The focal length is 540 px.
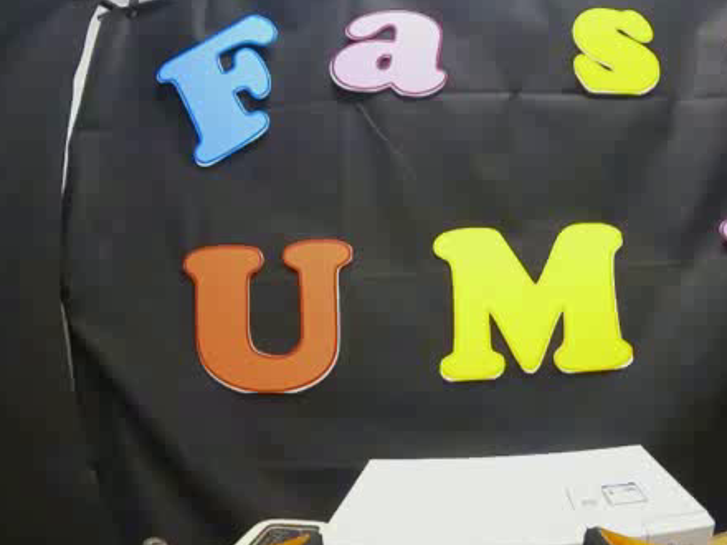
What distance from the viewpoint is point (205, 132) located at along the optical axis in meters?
0.96

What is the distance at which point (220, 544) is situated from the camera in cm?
84.2

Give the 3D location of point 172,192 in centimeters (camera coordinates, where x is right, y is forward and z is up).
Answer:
(-36.1, 93.9, 17.1)

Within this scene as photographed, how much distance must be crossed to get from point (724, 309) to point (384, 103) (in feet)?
2.49

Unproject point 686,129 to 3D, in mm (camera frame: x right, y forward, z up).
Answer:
(604, 846, 329)

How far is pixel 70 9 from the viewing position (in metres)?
0.86

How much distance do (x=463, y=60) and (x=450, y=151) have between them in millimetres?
222

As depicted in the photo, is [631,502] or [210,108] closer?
[631,502]

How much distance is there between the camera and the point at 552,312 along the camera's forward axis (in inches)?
33.63

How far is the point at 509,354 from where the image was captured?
2.807ft

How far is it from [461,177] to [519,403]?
1.509ft

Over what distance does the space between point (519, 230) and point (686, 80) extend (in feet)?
1.71

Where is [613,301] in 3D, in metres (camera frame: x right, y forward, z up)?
(0.431, 0.839, -0.054)

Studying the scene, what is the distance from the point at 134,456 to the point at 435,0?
1.16m

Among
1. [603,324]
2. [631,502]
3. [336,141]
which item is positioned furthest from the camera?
[336,141]

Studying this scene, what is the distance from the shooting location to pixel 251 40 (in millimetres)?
976

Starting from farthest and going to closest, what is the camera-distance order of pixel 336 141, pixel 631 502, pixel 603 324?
pixel 336 141 → pixel 603 324 → pixel 631 502

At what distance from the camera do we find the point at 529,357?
849mm

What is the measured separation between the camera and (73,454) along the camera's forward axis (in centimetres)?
79.9

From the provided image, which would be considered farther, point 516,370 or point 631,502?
point 516,370

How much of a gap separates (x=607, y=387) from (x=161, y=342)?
785 millimetres

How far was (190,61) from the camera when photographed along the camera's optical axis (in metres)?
0.97

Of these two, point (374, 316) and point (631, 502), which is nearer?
point (631, 502)
